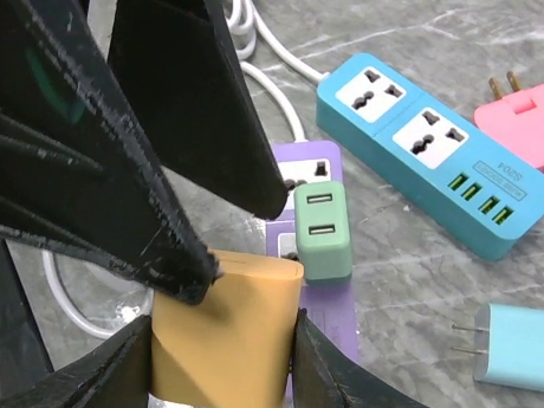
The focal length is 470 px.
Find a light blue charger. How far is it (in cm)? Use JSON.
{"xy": [524, 347], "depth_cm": 23.9}
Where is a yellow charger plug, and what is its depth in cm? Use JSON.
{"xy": [226, 343], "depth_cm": 12.8}
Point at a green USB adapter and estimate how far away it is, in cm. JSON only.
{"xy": [323, 230], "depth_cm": 22.5}
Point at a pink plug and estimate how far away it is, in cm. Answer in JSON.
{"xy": [536, 124], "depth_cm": 29.2}
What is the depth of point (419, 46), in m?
0.346
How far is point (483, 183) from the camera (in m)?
0.270
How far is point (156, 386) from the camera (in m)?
0.135
